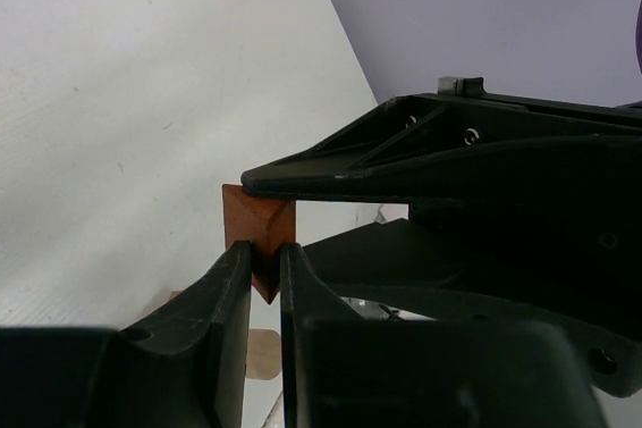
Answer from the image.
The axial distance from the jaws to the brown block at [264, 221] is 1 centimeter.
